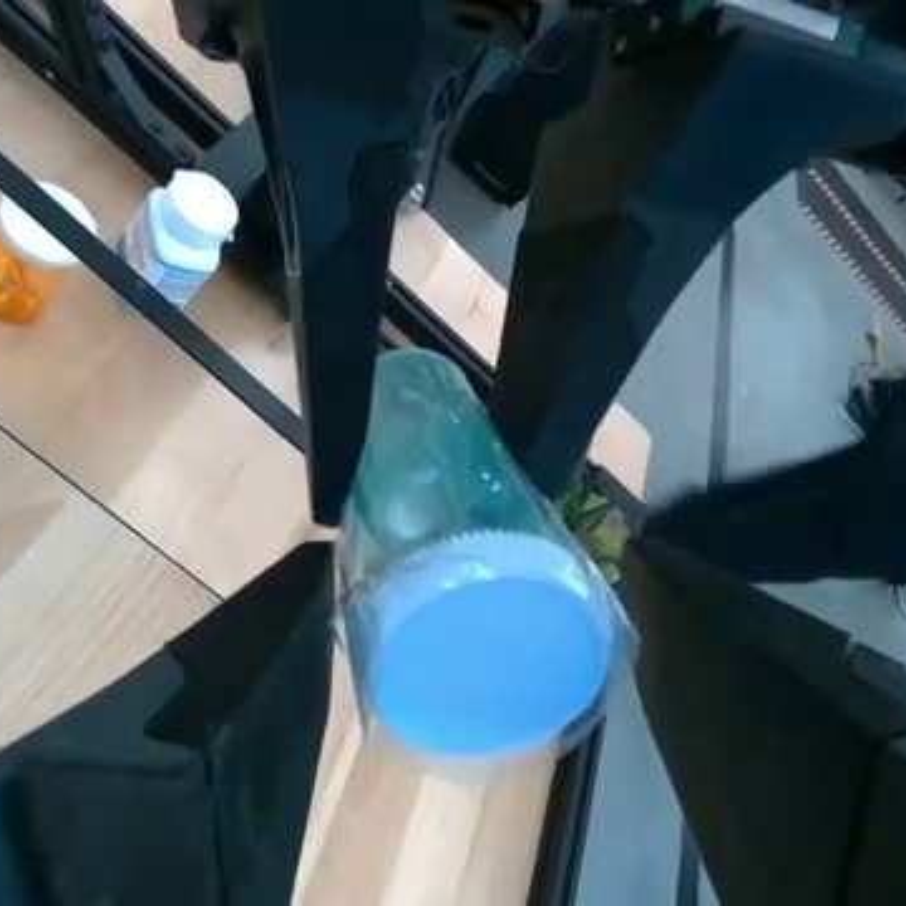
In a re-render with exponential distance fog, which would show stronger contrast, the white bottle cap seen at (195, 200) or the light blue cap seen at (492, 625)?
the light blue cap
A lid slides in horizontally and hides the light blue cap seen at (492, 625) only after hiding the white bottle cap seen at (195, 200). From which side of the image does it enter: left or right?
left
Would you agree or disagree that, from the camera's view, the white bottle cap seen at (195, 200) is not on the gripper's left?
disagree
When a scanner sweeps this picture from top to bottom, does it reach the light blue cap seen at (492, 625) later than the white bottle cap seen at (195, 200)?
yes
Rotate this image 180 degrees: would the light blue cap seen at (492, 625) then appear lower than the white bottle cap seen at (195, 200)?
no
